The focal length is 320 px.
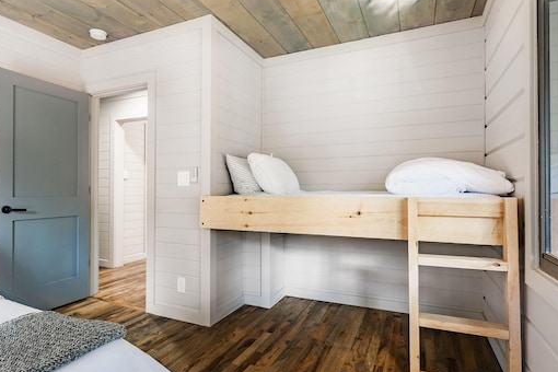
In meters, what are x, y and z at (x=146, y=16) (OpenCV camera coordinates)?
(-1.02, -1.28, 2.36)

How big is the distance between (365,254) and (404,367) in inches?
41.7

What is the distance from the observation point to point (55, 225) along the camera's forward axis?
2567mm

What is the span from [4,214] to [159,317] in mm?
1395

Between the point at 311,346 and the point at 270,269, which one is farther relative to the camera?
the point at 270,269

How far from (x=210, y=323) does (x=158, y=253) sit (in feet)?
2.33

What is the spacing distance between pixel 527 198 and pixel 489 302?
109 cm

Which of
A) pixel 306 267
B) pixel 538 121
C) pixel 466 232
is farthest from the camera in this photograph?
pixel 306 267

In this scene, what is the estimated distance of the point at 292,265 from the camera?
3087 millimetres

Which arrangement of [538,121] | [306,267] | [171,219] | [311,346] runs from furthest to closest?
[306,267] > [171,219] > [311,346] > [538,121]

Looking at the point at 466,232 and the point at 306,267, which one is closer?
the point at 466,232

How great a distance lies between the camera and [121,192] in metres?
4.11

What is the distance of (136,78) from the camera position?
2.65m

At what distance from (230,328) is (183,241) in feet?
2.47

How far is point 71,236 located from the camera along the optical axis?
271cm

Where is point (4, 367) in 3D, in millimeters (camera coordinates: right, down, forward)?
(-561, 371, 605)

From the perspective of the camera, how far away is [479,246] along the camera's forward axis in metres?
2.54

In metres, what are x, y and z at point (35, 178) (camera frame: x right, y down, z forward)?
(-1.97, -0.06, 2.42)

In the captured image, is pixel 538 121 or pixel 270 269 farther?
pixel 270 269

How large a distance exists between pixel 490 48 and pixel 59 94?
3328 mm

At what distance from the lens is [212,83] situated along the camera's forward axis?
7.84 feet

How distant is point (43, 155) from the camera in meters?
2.47

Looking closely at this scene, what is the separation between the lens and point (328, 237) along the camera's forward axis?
2.95 metres
